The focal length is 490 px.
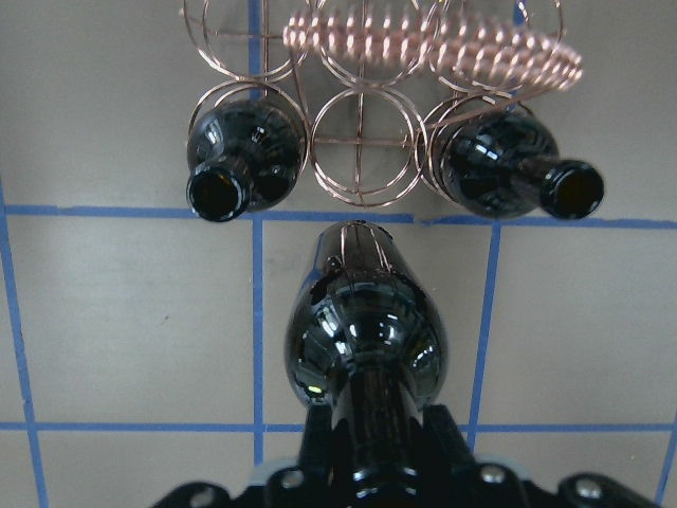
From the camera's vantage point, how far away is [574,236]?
496 millimetres

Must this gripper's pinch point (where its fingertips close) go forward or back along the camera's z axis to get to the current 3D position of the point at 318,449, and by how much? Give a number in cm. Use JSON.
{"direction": "back", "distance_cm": 3.1}

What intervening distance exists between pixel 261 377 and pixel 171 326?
0.352 feet

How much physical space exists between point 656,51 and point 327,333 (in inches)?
17.55

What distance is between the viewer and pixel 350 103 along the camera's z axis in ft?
1.484

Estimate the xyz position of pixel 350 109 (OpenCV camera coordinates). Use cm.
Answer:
(0.9, -13.3, 45.4)

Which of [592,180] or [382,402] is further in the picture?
[592,180]

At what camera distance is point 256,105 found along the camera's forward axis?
0.303 metres

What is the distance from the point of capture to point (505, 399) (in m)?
0.543

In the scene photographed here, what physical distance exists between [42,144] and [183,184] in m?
0.131

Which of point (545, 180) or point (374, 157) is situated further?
point (374, 157)

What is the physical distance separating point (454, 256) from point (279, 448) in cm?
28.5

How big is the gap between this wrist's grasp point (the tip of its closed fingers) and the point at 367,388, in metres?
0.014

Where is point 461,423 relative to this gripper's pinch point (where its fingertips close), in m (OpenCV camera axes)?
(0.123, 0.132, 0.389)

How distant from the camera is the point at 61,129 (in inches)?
17.72

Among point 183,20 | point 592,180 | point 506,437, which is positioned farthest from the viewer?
point 506,437

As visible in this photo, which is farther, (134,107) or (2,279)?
(2,279)

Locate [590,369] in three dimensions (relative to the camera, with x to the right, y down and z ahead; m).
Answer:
(0.273, 0.127, 0.537)

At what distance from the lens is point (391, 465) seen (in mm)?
128

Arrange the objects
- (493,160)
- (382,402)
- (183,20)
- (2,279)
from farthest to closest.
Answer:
1. (2,279)
2. (183,20)
3. (493,160)
4. (382,402)

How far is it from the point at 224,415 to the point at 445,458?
45.5 cm

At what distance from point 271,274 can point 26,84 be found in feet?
0.915

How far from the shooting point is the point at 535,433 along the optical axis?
55.6 centimetres

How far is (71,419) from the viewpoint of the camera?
1.736 feet

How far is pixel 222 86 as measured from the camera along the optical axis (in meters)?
0.436

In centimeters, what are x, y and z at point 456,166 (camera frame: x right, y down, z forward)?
(7.7, -5.8, 32.6)

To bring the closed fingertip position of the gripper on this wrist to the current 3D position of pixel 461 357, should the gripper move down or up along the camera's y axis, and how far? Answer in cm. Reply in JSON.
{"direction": "down", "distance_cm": 5.3}
